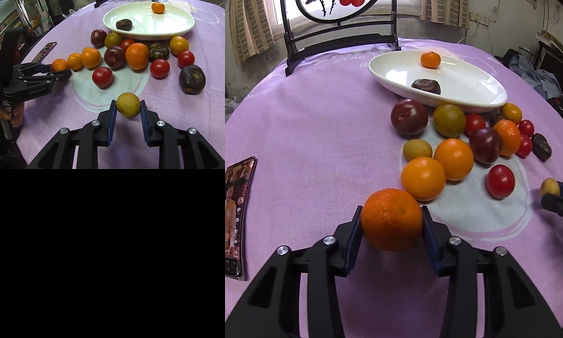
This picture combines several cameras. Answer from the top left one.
Width across the small yellow-green fruit located at x=128, y=105, please.
A: 2.6 cm
B: 5.1 cm
C: 9.9 cm
A: 2.6 cm
Find the depth of the small orange located at x=157, y=7.
A: 59.7 cm
B: 86.1 cm
C: 41.4 cm
D: 28.7 cm
D: 28.7 cm
Which is nearer in depth, the small yellow-green fruit located at x=128, y=105 or the dark wrinkled fruit located at x=124, y=25?
A: the small yellow-green fruit
B: the dark wrinkled fruit
A: the small yellow-green fruit
